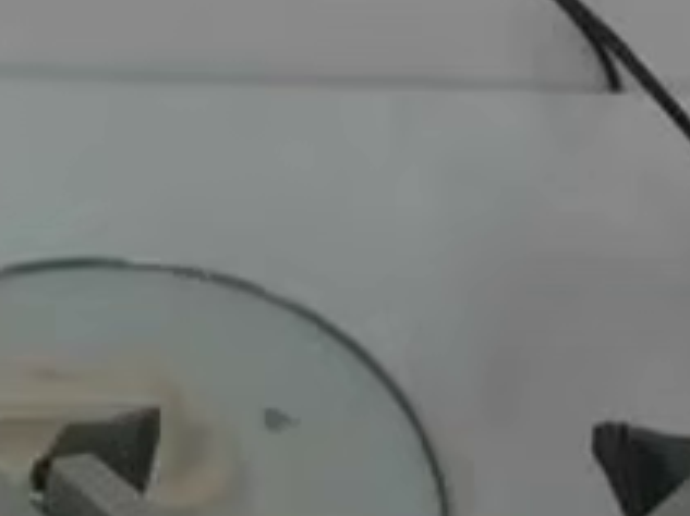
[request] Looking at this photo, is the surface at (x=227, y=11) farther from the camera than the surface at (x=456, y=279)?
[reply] Yes.
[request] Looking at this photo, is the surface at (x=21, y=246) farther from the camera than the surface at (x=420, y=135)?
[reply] No.
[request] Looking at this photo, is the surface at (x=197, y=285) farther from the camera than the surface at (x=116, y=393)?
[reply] Yes.
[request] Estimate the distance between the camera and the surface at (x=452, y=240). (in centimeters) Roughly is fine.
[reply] 54 cm from the camera.
